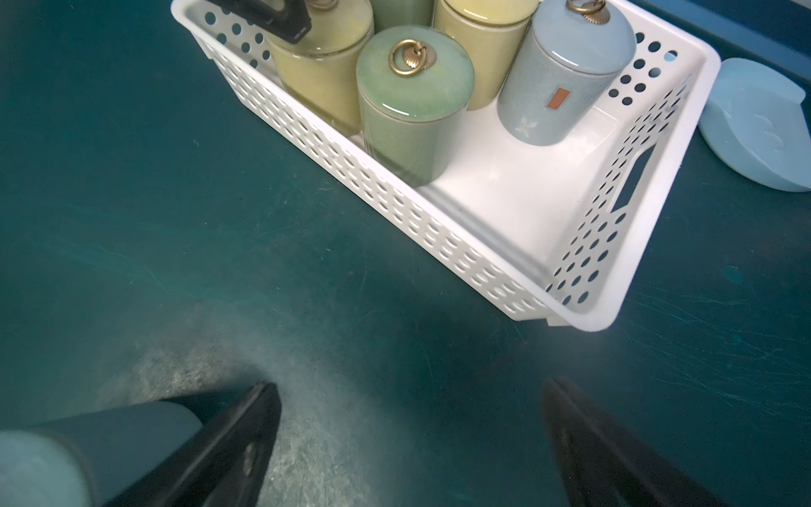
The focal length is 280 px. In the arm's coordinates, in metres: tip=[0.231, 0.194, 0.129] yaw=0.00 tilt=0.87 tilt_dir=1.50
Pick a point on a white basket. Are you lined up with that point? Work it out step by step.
White basket: pixel (519, 219)
Spot straight below the gripper: (392, 388)
Error right in the picture ≈ 0.115 m
Error up in the picture ≈ 0.133 m
Picture right, in the arm's axes = (cos(yaw), sin(yaw)) = (cos(0.00), sin(0.00)) = (1.000, 0.000)
Picture up, in the arm's axes = (-sin(yaw), cos(yaw)) = (0.000, 1.000)
Move = error right × picture right + error up × picture up = 0.115 × (1.000, 0.000) + 0.133 × (0.000, 1.000) = (0.115, 0.133) m
New position = tip + move = (0.231, 0.194) + (0.115, 0.133) = (0.346, 0.327) m
Distance to move = √(0.115² + 0.133²) = 0.176 m
Lined up (within 0.02 m)? 0.176 ≥ 0.02, so no
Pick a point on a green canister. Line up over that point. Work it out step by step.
Green canister: pixel (415, 67)
Spot straight below the gripper: (392, 388)
Error right in the picture ≈ 0.006 m
Error up in the picture ≈ 0.176 m
Picture right, in the arm's axes = (cos(yaw), sin(yaw)) = (cos(0.00), sin(0.00)) = (1.000, 0.000)
Picture up, in the arm's axes = (-sin(yaw), cos(yaw)) = (0.000, 1.000)
Move = error right × picture right + error up × picture up = 0.006 × (1.000, 0.000) + 0.176 × (0.000, 1.000) = (0.006, 0.176) m
New position = tip + move = (0.231, 0.194) + (0.006, 0.176) = (0.237, 0.370) m
Distance to move = √(0.006² + 0.176²) = 0.176 m
Lined up before the move (within 0.02 m)? 0.176 ≥ 0.02, so no
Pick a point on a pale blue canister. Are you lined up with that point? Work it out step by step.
Pale blue canister: pixel (578, 46)
Spot straight below the gripper: (392, 388)
Error right in the picture ≈ 0.128 m
Error up in the picture ≈ 0.217 m
Picture right, in the arm's axes = (cos(yaw), sin(yaw)) = (cos(0.00), sin(0.00)) = (1.000, 0.000)
Picture up, in the arm's axes = (-sin(yaw), cos(yaw)) = (0.000, 1.000)
Move = error right × picture right + error up × picture up = 0.128 × (1.000, 0.000) + 0.217 × (0.000, 1.000) = (0.128, 0.217) m
New position = tip + move = (0.231, 0.194) + (0.128, 0.217) = (0.359, 0.411) m
Distance to move = √(0.128² + 0.217²) = 0.252 m
Lined up (within 0.02 m)? 0.252 ≥ 0.02, so no
